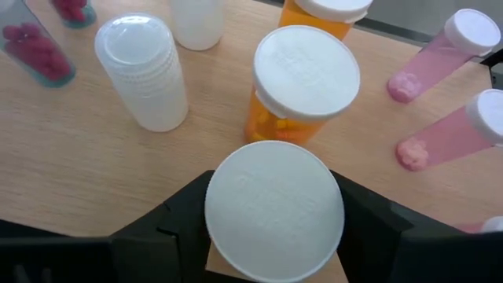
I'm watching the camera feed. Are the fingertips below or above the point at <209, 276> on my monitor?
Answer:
above
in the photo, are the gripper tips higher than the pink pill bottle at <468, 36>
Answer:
no
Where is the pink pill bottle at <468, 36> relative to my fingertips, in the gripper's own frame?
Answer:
102 mm to the right, then 60 mm up, then 46 mm forward
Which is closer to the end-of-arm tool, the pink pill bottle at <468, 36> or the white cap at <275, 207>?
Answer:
white cap
